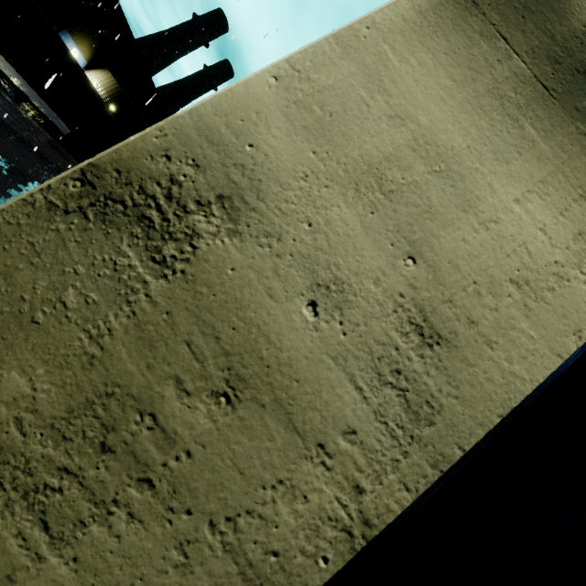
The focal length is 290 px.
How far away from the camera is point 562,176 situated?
2.28 ft

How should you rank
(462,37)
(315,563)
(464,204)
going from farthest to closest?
1. (462,37)
2. (464,204)
3. (315,563)

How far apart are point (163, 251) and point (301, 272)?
0.91 feet

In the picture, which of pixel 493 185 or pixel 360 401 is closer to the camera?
pixel 360 401

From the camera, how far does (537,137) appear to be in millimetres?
705

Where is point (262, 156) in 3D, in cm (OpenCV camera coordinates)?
(-7, -29, 63)

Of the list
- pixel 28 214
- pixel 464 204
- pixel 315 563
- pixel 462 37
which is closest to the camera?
pixel 315 563

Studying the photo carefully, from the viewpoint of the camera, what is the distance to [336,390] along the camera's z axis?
566 millimetres

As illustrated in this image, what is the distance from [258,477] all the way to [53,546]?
1.14 feet

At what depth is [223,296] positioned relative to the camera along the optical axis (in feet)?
1.88

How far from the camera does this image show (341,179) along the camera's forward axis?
64cm

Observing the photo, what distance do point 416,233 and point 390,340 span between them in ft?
0.79

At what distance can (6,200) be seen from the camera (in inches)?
332

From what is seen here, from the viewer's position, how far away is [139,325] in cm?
55

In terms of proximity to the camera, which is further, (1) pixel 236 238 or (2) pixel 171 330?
(1) pixel 236 238

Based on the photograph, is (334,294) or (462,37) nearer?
(334,294)

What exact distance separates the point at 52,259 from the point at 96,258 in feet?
0.26

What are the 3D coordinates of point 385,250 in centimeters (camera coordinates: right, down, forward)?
(20, -9, 62)

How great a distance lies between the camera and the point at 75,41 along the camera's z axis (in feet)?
97.7

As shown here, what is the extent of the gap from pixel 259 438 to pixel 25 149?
18027 millimetres

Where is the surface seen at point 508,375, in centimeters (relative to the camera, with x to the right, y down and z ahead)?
(44, 17, 60)

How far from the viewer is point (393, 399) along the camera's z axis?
1.88 feet

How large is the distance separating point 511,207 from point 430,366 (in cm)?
41
